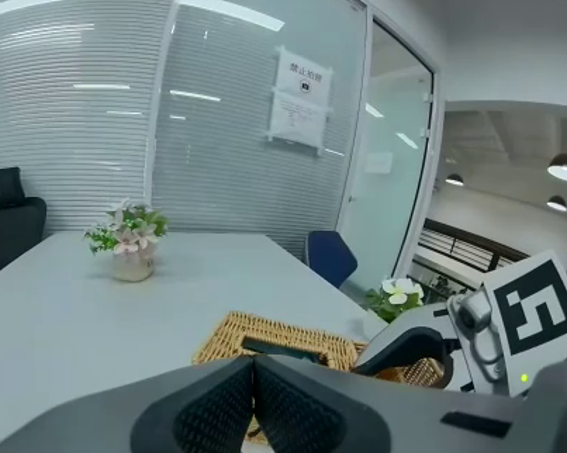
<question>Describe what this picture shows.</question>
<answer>A gripper reaches over a white table holding a wicker basket and a potted flower arrangement, with another gripper bearing a black-and-white marker at the right and a glass partition with blinds behind.</answer>
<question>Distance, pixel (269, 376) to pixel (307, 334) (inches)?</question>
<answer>8.2</answer>
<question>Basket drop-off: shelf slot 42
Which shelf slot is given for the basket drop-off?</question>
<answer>The basket drop-off is shelf slot 42.</answer>
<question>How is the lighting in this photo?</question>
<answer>Bright, even indoor lighting</answer>
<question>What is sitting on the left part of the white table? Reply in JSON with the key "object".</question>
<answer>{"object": "potted plant with pale flowers"}</answer>
